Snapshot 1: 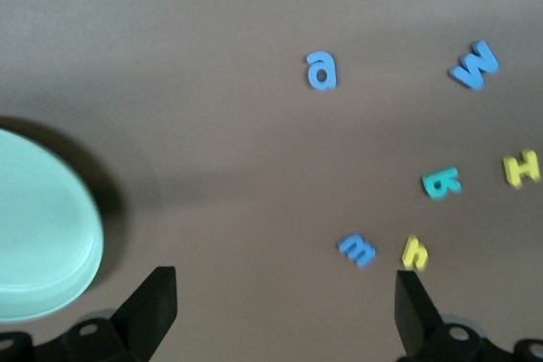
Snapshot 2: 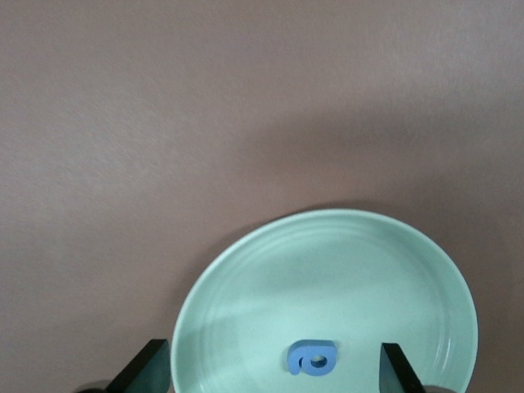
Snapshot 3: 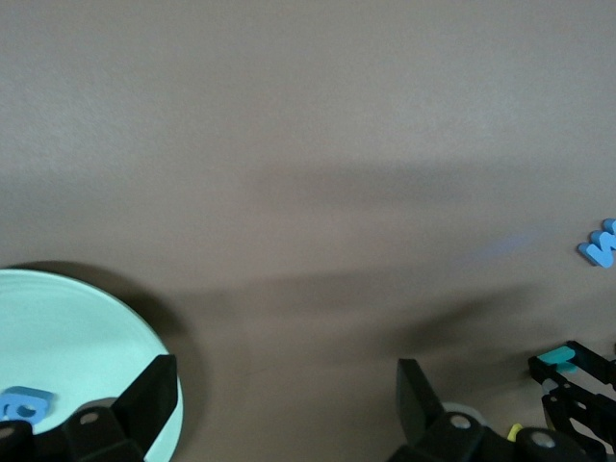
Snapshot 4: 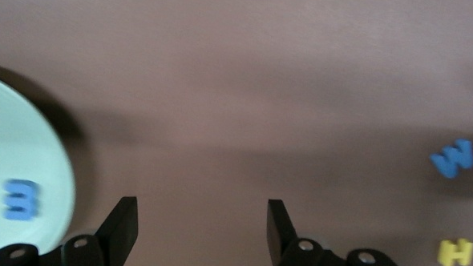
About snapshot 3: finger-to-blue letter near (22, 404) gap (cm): 22
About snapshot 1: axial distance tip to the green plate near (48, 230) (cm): 19
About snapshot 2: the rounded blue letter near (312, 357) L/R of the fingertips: right
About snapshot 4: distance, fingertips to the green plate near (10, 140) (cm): 19
